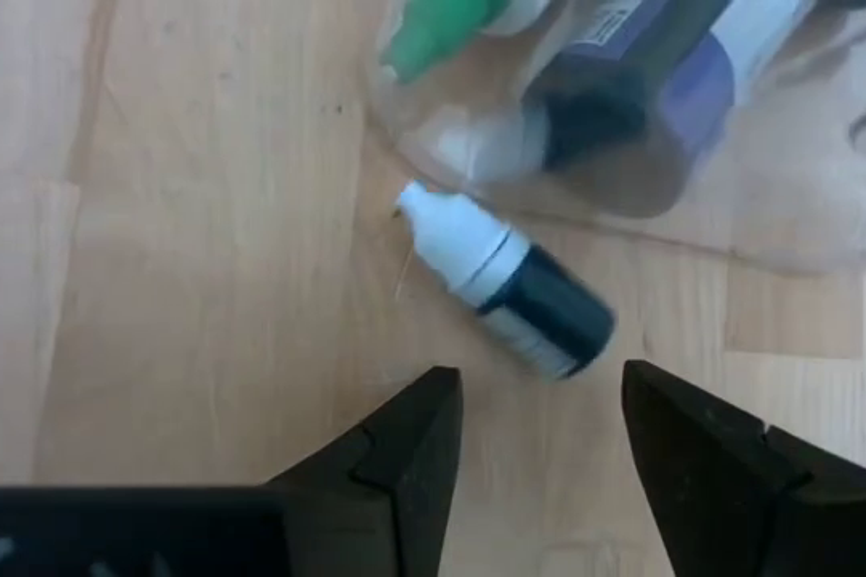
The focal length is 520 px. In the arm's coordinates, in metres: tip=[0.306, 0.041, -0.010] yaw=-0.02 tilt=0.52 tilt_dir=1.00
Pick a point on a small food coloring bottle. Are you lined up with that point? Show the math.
Small food coloring bottle: at (510, 300)
Where the gripper would land: (542, 382)
Error right in the image ~ -0.010 m
Error up in the image ~ 0.017 m
Image right, in the arm's axes = (cos(yaw), sin(yaw)) = (cos(-0.02), sin(-0.02)) = (1.000, -0.020)
Image up, in the arm's axes = (-sin(yaw), cos(yaw)) = (0.020, 1.000)
Move = error right * image right + error up * image up = -0.010 * (1.000, -0.020) + 0.017 * (0.020, 1.000) = (-0.010, 0.017) m
New position = tip + move = (0.306, 0.041) + (-0.010, 0.017) = (0.296, 0.058) m
Distance to move = sqrt((-0.010)**2 + 0.017**2) = 0.01972 m
Lined up (within 0.02 m)? 0.01972 < 0.02, so yes
